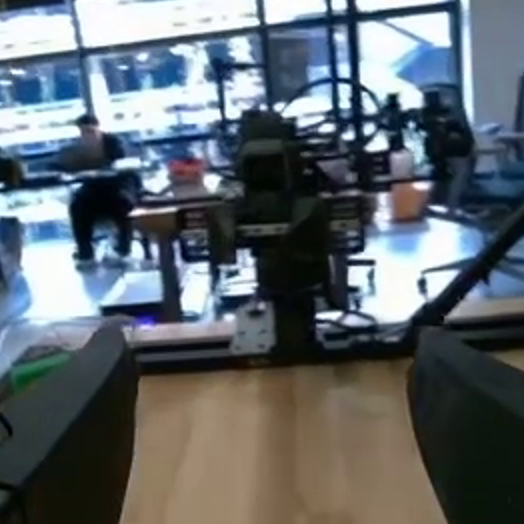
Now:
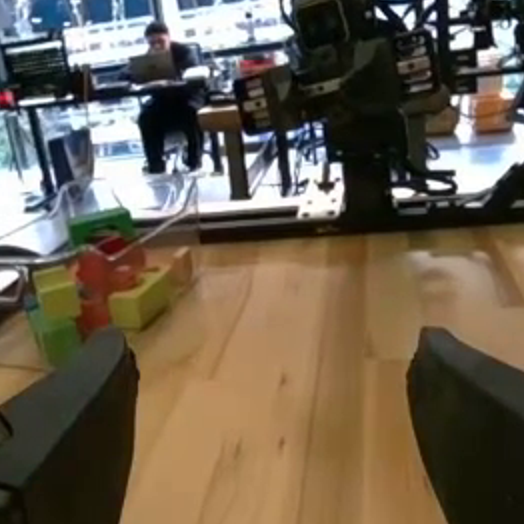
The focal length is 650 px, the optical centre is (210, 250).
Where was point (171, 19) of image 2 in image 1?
[100, 102]
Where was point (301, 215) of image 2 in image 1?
[233, 347]
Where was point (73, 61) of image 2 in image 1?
[2, 147]
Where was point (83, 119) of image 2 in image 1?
[10, 199]
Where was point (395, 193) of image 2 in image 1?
[319, 324]
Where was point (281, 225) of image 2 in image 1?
[215, 358]
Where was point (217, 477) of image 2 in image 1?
out of view
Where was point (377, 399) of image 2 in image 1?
out of view
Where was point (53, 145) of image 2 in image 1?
out of view
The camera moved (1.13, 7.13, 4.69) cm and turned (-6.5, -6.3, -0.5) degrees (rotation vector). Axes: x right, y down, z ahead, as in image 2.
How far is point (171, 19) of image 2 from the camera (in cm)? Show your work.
Match in image 1: (100, 102)
Lens distortion: small
Without the rotation = (100, 102) rotated by (6.5, 6.3, 0.5) degrees = (172, 24)
Parallax in y = 24 - 19 = 5 px, too small to triangulate
Depth by eye ≈ 434.1 cm
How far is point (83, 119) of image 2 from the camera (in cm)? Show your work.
Match in image 1: (10, 199)
Lens distortion: small
Without the rotation = (10, 199) rotated by (6.5, 6.3, 0.5) degrees = (84, 125)
Parallax in y = 125 - 119 = 6 px, too small to triangulate
Depth by eye ≈ 433.1 cm
